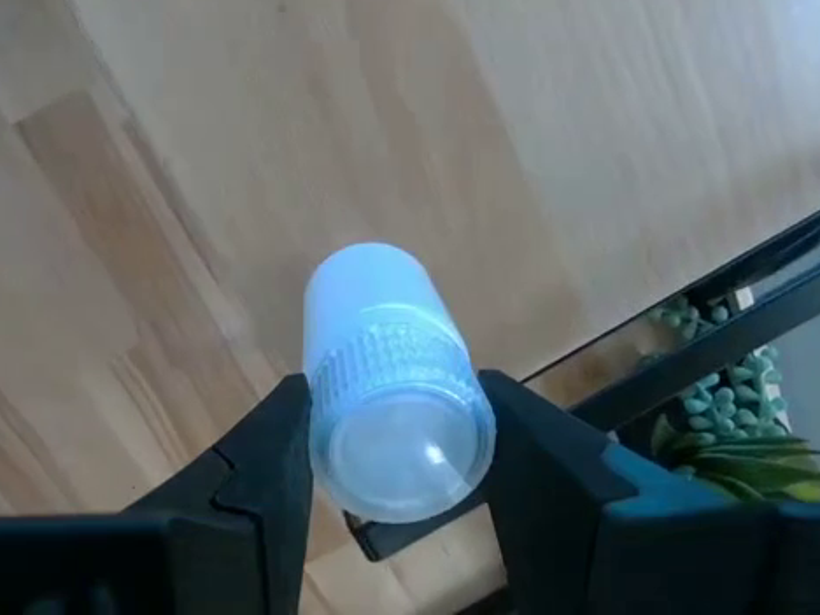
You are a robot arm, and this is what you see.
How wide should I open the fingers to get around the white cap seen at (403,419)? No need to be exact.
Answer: 3 cm, roughly.
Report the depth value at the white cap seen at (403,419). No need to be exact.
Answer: Maybe 9 cm.
